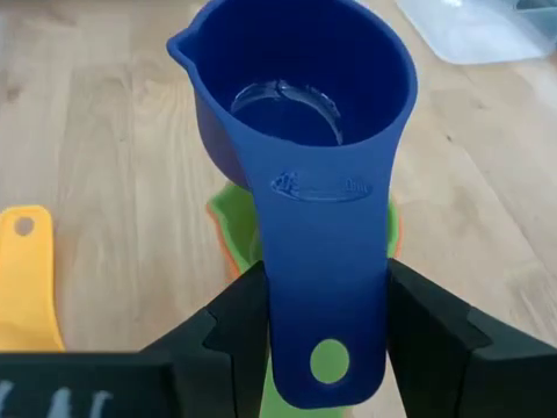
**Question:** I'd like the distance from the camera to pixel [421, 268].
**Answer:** Roughly 0.212 m

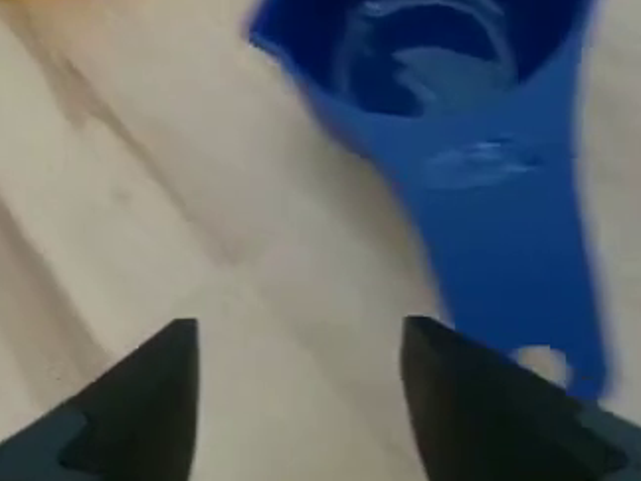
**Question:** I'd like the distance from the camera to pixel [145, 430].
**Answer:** Roughly 0.068 m

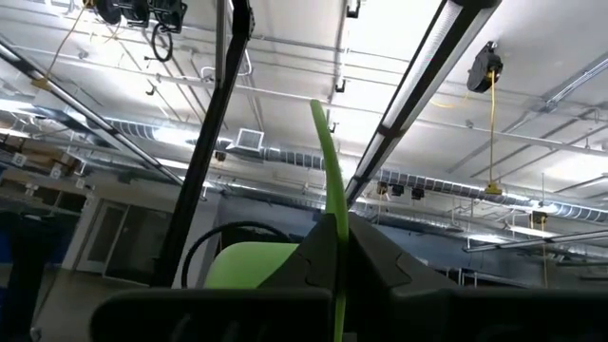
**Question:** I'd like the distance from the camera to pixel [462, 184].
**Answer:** Roughly 4.161 m

